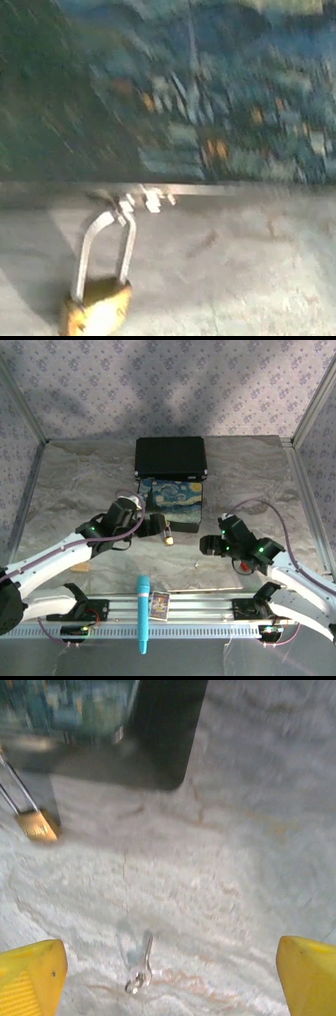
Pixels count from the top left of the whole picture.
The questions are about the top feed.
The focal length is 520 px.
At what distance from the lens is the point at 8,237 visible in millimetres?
216

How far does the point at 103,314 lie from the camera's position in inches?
8.33

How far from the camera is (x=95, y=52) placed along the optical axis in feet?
0.513

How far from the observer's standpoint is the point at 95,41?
157 mm

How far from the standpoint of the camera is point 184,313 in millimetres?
262

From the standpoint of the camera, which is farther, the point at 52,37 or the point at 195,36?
the point at 195,36

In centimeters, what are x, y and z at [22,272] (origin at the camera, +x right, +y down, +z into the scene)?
(-6.2, 4.5, 21.7)

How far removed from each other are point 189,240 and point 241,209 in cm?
4.3

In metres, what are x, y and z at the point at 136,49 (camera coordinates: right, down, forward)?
(-0.010, -0.038, 0.165)

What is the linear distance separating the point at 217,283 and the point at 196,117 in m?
0.130

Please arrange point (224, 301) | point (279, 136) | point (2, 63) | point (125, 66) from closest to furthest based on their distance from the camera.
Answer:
point (2, 63) < point (125, 66) < point (279, 136) < point (224, 301)

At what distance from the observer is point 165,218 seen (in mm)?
265

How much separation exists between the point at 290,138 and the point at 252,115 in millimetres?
21

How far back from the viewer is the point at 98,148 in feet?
0.497

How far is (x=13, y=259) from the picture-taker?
0.216 meters

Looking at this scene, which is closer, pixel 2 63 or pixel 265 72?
pixel 2 63

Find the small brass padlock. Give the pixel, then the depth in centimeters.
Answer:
(95, 311), 20.9 centimeters

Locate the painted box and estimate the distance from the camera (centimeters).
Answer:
(115, 19), 16.3 centimeters
